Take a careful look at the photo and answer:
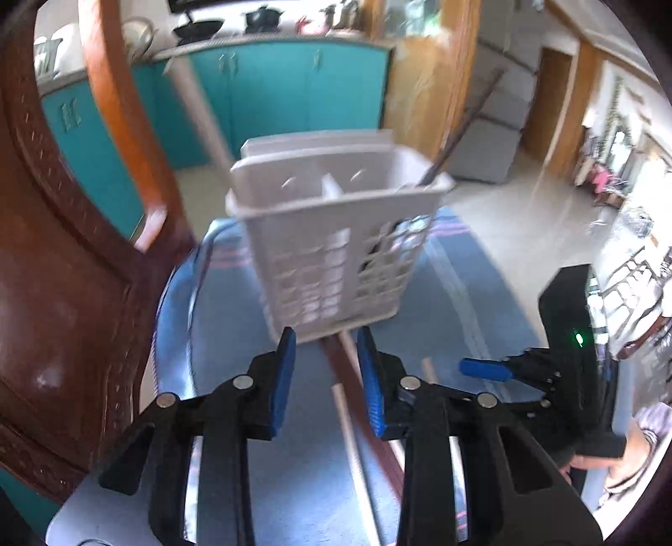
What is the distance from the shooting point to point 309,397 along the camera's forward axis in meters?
0.194

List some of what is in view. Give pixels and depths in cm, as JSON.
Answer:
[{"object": "white basket", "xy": [336, 235], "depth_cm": 15.0}, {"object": "blue cloth", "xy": [462, 302], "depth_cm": 25.4}]

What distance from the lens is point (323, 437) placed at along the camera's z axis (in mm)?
170

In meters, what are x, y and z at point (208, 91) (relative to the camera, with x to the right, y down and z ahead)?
(-0.592, -0.920, 0.974)

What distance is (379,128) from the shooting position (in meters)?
1.315

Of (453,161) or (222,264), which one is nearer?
(222,264)

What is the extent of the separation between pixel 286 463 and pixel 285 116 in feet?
4.700

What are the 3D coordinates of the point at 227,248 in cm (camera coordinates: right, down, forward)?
(-12.3, -3.1, 30.8)

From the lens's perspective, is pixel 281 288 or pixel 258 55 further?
pixel 258 55

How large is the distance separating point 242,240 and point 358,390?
23.0 cm

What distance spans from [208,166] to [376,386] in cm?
155.5

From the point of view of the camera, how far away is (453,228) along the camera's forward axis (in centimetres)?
33.7

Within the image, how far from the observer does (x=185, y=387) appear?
0.610 ft

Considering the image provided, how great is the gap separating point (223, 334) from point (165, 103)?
138.6cm

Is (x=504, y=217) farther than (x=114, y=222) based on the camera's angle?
Yes

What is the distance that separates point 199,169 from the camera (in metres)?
1.294

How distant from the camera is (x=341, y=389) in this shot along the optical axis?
7.86 inches

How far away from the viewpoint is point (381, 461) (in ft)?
0.513
